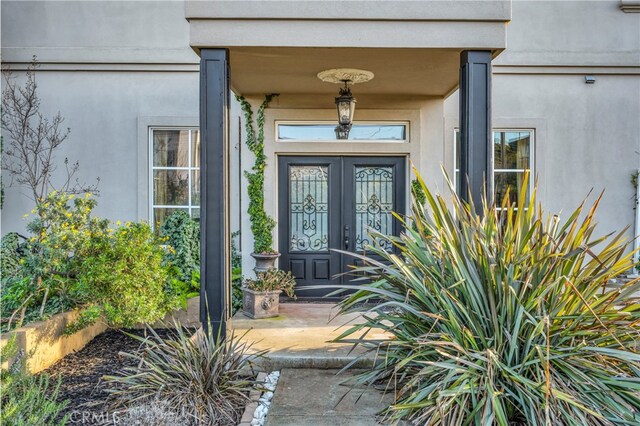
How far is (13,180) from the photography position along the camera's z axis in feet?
23.5

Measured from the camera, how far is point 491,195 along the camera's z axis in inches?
172

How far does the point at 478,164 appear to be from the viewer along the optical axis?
14.3ft

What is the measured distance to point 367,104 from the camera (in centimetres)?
681

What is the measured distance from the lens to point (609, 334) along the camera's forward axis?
306 centimetres

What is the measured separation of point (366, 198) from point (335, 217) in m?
0.57

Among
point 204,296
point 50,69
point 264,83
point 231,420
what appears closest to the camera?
point 231,420

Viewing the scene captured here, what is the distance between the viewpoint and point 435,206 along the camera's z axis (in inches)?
144

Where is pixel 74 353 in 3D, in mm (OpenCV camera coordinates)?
(-2756, 1577, 5000)

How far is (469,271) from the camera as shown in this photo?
331cm

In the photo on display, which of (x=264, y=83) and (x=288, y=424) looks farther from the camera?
(x=264, y=83)

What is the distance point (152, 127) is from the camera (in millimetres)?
7328

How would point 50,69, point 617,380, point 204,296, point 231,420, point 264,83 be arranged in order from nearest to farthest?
1. point 617,380
2. point 231,420
3. point 204,296
4. point 264,83
5. point 50,69

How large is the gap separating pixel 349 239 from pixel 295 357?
2864 mm

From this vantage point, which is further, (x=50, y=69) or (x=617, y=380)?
(x=50, y=69)

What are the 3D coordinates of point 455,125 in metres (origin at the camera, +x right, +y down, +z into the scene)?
(2.16, -1.40, 7.12)

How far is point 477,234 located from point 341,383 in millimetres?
1674

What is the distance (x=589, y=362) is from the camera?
9.86 feet

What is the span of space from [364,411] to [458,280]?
1.22 m

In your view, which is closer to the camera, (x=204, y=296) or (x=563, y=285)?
(x=563, y=285)

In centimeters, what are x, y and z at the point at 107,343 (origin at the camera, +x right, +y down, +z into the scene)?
(-255, 157, 534)

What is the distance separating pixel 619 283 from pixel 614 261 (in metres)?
3.83

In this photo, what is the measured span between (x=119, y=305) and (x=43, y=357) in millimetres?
859
